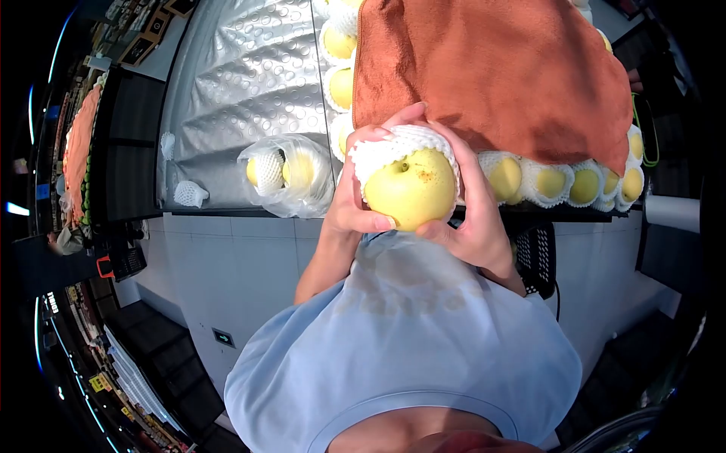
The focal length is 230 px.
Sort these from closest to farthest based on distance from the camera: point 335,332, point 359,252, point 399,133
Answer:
point 399,133, point 335,332, point 359,252

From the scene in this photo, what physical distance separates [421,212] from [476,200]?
2.11 inches

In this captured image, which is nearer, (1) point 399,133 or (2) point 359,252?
(1) point 399,133

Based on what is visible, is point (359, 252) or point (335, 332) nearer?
point (335, 332)

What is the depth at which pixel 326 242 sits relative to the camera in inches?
11.68

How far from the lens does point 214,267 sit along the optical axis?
1997mm

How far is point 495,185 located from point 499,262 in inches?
5.25

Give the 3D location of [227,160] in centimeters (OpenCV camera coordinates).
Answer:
(-37.2, -15.4, 53.4)

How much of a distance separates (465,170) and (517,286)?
0.24m

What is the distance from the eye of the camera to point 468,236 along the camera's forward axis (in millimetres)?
200

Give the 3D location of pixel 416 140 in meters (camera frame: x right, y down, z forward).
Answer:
(0.038, -0.058, 0.166)

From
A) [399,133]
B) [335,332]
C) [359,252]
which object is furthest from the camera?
[359,252]

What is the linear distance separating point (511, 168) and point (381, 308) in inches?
10.99

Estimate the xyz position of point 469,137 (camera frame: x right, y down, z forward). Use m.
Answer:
(0.147, -0.113, 0.292)

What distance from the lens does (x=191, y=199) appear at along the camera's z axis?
53.3cm

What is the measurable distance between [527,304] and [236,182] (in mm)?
673

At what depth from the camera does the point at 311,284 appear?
0.34 m

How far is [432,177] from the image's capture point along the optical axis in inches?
6.57

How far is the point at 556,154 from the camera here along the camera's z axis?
259 mm

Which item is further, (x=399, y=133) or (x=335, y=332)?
(x=335, y=332)

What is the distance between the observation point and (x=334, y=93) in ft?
1.11

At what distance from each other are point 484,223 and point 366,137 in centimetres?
12.7

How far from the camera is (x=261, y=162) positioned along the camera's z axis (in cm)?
42.7
